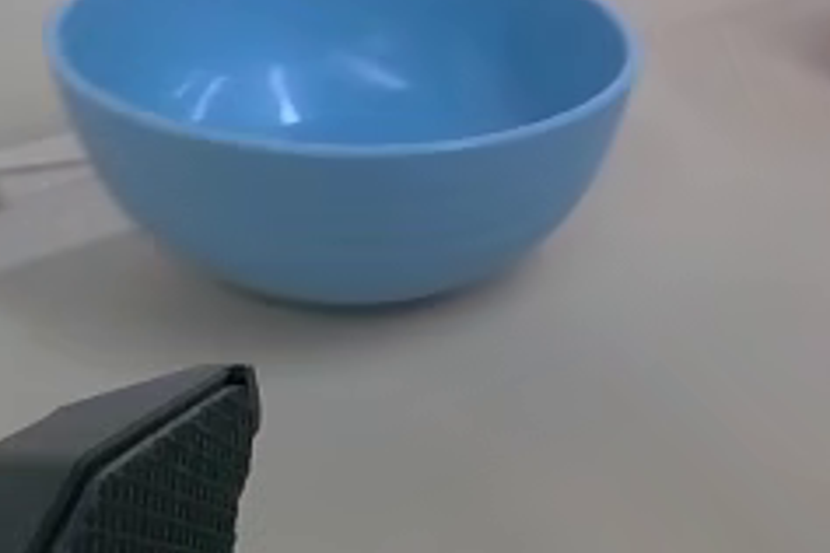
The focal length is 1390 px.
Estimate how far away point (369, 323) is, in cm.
32.5
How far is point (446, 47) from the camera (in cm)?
38.9
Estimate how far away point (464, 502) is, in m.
0.274
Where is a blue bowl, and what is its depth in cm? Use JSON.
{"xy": [341, 110], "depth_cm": 38.9}
